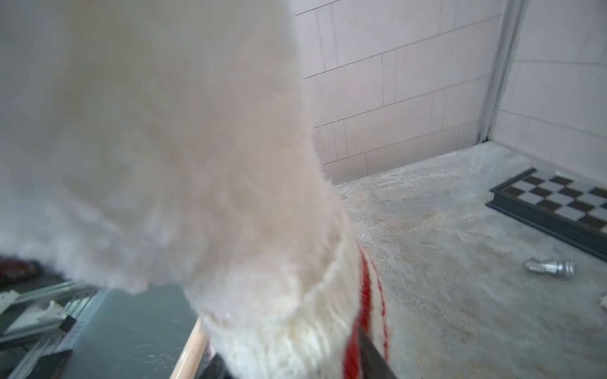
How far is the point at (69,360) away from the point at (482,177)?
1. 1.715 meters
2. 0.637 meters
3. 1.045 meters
3
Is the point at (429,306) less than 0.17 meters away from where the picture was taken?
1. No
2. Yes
1
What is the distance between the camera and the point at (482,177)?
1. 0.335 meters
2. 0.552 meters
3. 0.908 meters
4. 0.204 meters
2
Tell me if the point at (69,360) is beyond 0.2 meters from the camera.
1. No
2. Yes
2
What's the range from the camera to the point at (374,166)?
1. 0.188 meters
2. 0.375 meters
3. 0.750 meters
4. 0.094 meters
3
